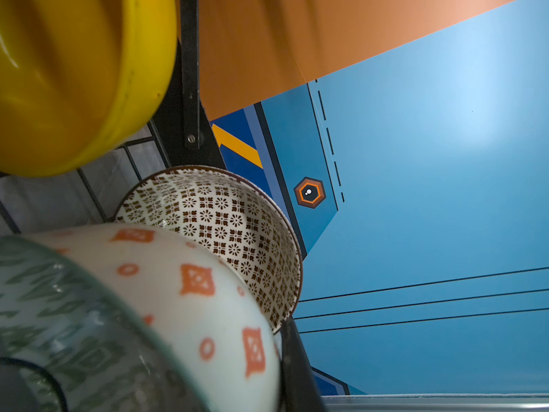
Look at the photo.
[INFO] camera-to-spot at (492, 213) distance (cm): 31.1
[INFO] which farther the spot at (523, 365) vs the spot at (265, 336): spot at (523, 365)
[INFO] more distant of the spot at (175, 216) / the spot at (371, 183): spot at (371, 183)
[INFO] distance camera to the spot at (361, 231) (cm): 35.3
